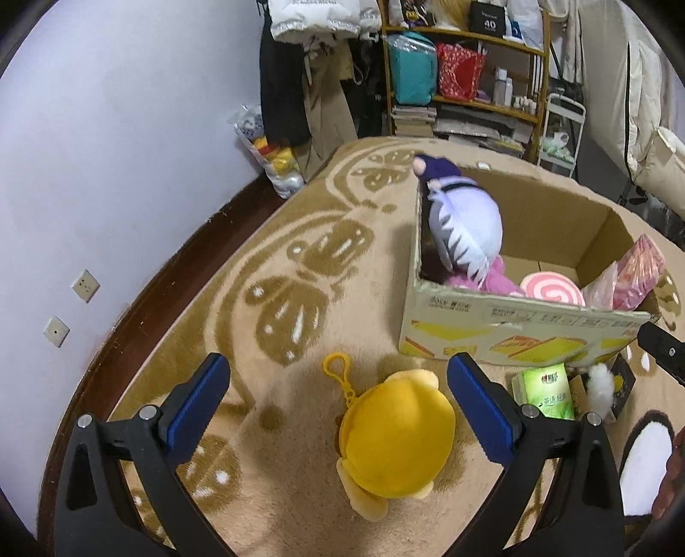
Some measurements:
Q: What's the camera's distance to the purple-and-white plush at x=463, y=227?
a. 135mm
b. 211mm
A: a.
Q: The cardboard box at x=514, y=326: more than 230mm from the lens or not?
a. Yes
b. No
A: b.
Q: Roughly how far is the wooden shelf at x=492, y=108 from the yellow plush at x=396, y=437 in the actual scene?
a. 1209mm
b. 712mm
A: a.
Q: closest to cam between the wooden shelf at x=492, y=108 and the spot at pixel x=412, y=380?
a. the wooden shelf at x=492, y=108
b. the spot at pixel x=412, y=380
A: b.
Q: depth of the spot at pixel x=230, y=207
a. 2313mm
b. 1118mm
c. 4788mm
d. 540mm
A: b.
